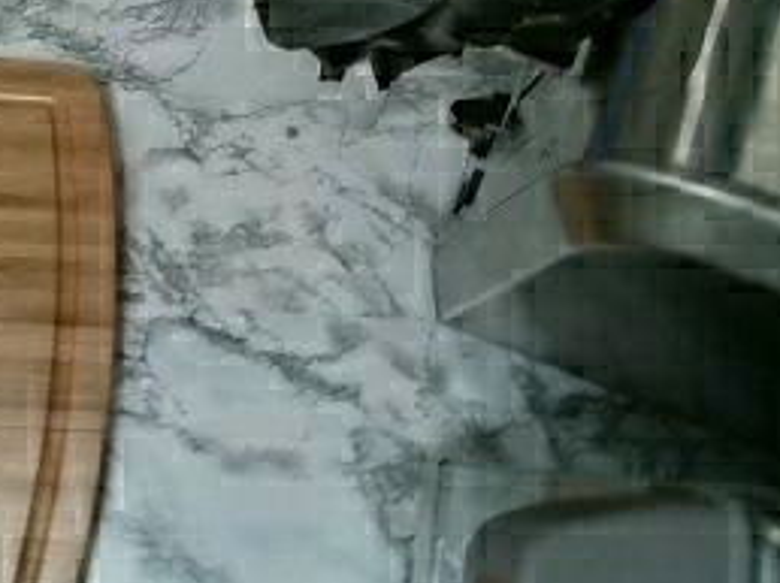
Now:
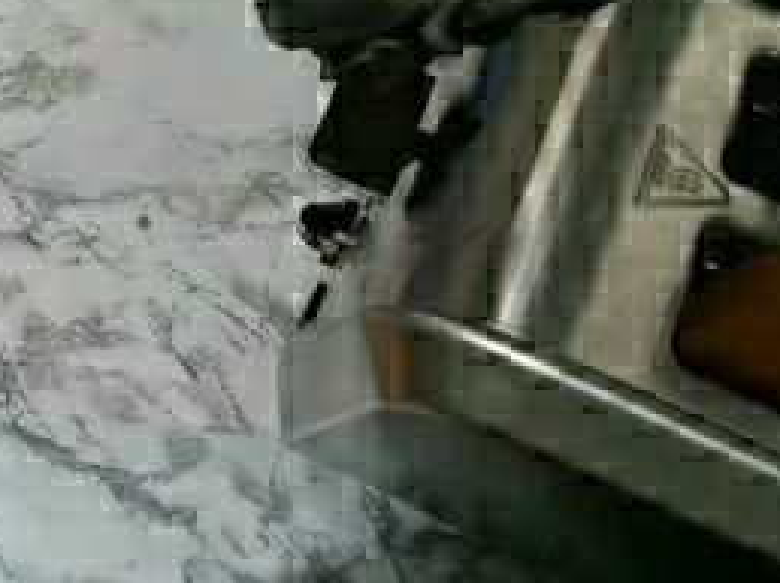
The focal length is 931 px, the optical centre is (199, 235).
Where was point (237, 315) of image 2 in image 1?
[384, 212]
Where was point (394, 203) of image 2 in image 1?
[569, 78]
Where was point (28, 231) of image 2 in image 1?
[188, 147]
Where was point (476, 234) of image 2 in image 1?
[656, 91]
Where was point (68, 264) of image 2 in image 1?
[226, 175]
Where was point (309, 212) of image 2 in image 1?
[457, 107]
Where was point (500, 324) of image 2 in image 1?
[686, 165]
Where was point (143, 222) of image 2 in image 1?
[291, 132]
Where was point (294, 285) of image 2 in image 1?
[437, 181]
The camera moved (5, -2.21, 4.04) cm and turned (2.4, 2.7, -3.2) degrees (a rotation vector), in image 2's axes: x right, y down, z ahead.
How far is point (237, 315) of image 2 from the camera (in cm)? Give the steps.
Same point in image 1: (384, 212)
Lens distortion: small
Without the rotation = (384, 212) rotated by (-2.4, -2.7, 3.2) degrees = (339, 260)
Disparity in x = 339 − 237 = 102 px
Pixels from centre = 339 − 199 = 140 px
Depth = (focal length × move right − pixels from centre × move ahead) / disparity = (931 × 5 − 140 × 4.04) / 102 = (4655 − 565.6) / 102 = 4089.4 / 102 = 40.1 cm
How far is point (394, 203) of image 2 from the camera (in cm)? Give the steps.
Same point in image 1: (569, 78)
Lens distortion: small
Without the rotation = (569, 78) rotated by (-2.4, -2.7, 3.2) degrees = (524, 139)
Disparity in x = 524 − 394 = 130 px
Pixels from centre = 524 − 199 = 325 px
Depth = (focal length × move right − pixels from centre × move ahead) / disparity = (931 × 5 − 325 × 4.04) / 130 = (4655 − 1313) / 130 = 3342 / 130 = 25.7 cm
